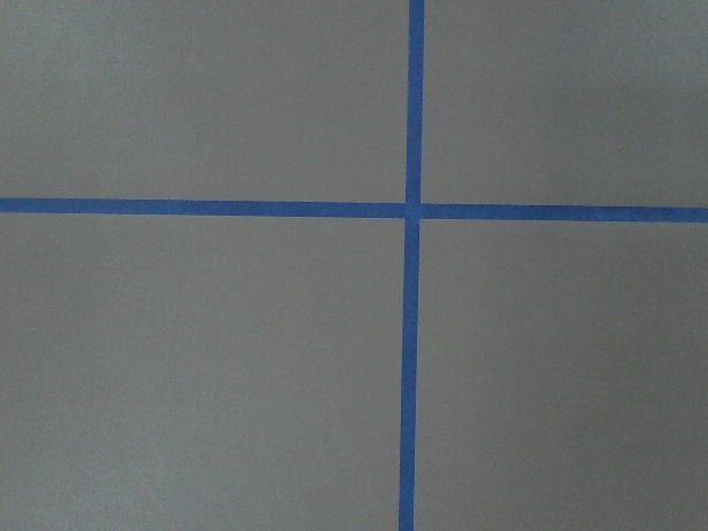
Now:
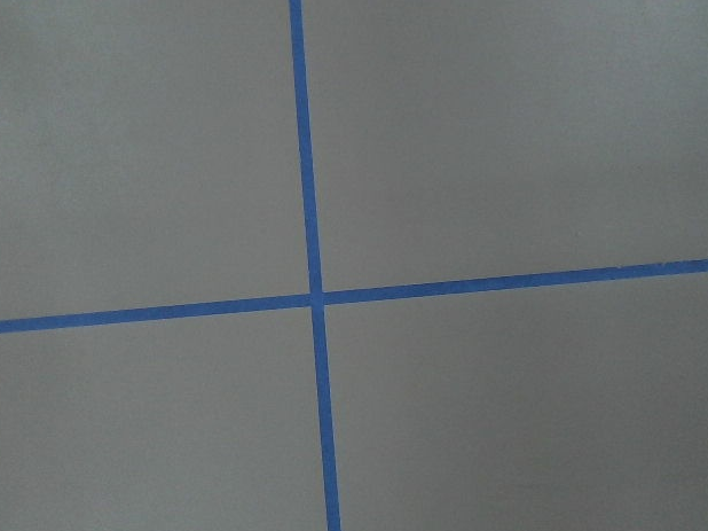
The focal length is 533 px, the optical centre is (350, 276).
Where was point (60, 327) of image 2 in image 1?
[108, 212]
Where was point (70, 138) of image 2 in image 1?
out of view
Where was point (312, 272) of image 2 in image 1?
[410, 177]
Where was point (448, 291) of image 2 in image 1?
[569, 217]
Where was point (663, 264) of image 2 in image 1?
out of view
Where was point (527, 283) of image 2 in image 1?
[663, 217]
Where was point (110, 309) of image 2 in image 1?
[169, 197]
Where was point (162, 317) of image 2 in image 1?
[229, 212]
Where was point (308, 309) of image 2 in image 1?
[402, 221]
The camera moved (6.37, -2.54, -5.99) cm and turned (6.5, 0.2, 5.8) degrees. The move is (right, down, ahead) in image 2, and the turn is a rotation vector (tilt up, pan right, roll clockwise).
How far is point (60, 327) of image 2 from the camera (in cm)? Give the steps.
In image 1: (108, 212)
Lens distortion: small
With the camera's turn undone = (108, 212) rotated by (-6.5, -0.2, -5.8) degrees = (105, 297)
Shift in x = 105 - 60 = 45 px
Pixels from centre = 105 - 350 = -245 px
Depth = (focal length * move right - pixels from centre * move ahead) / shift = (533 * 6.37 - (-245) * (-5.99)) / 45 = (3395.21 - 1467.55) / 45 = 1927.66 / 45 = 42.8 cm
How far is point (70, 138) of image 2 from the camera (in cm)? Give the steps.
In image 1: out of view, so can't triangulate
Depth by eye ~ 43.3 cm
